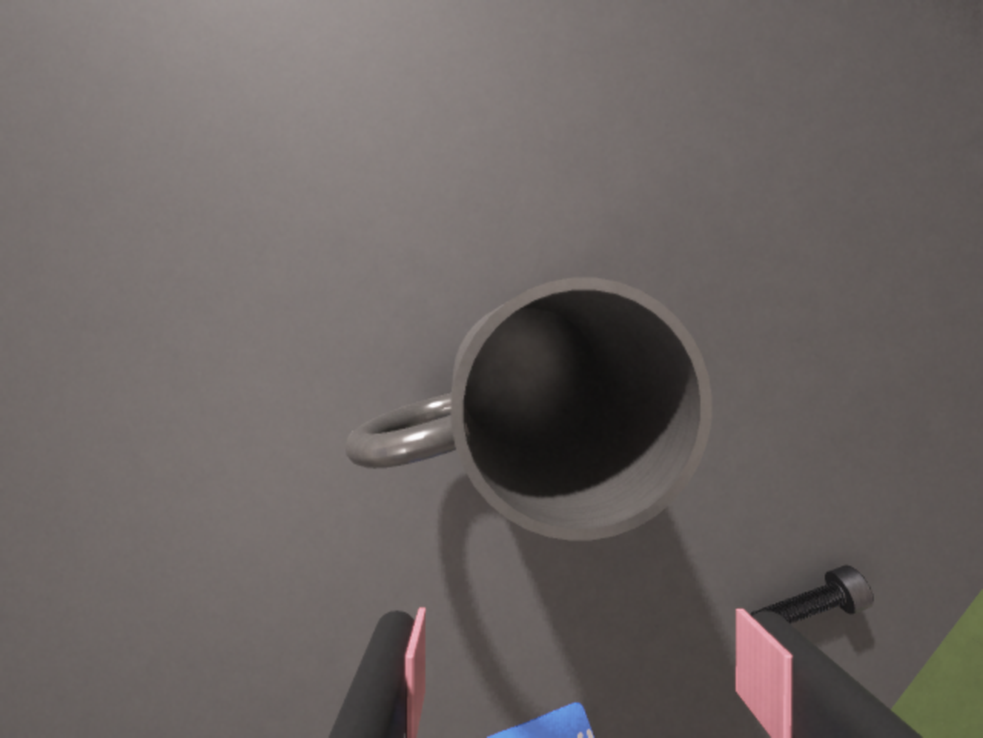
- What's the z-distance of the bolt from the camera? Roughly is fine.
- 0.26 meters
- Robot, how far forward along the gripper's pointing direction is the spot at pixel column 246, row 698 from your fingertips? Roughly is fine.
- 0.11 meters
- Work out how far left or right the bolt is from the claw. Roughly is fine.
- 0.13 meters to the right
